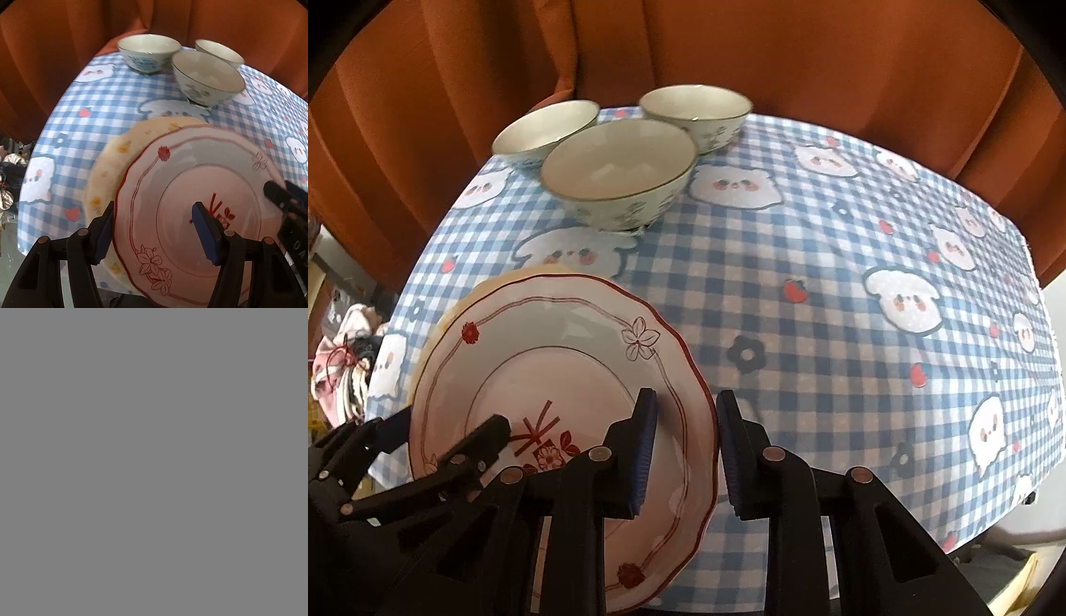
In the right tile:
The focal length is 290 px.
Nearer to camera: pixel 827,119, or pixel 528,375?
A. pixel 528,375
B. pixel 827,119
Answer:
A.
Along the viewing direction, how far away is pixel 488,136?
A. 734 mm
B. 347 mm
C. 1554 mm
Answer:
B.
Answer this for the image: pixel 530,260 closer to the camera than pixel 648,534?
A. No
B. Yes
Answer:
A.
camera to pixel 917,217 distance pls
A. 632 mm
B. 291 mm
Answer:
B.
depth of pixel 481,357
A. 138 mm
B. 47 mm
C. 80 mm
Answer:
A.
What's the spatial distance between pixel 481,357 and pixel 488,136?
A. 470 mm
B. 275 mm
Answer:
A.
